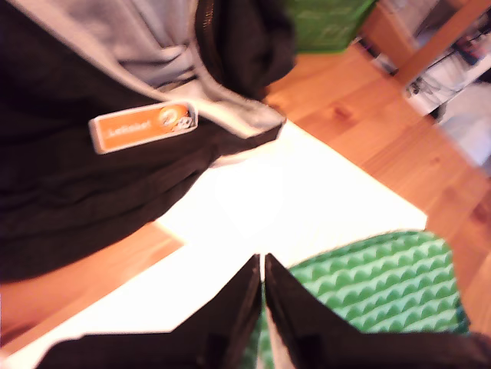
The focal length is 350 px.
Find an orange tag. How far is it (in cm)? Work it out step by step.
Pixel: (116, 131)
Endpoints: (92, 137), (196, 111)
Size in the image = √((196 - 92)² + (137 - 111)²) = 107 px
Physical size ≈ 10.3 cm
Distance = focal length × physical size / size in the image = 350 × 10.3 / 107 = 33.7 cm
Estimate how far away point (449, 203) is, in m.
0.463
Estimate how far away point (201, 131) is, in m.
0.360
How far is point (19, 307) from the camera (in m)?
0.244
